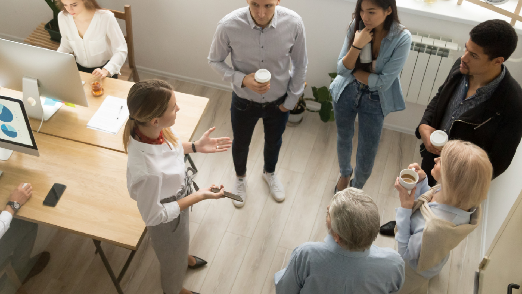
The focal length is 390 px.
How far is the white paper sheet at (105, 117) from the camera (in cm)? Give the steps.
Edges: (121, 98), (100, 130)
Real span ≈ 25.7 cm
Span in pixels = √((121 - 100)² + (130 - 98)²) = 38 px
Depth = focal length × real span / span in pixels = 390 × 25.7 / 38 = 263.8 cm
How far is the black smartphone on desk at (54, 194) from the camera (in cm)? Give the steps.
Edges: (61, 183), (48, 205)
Real span ≈ 13.9 cm
Span in pixels = √((61 - 48)² + (205 - 183)²) = 26 px
Depth = focal length × real span / span in pixels = 390 × 13.9 / 26 = 208.5 cm
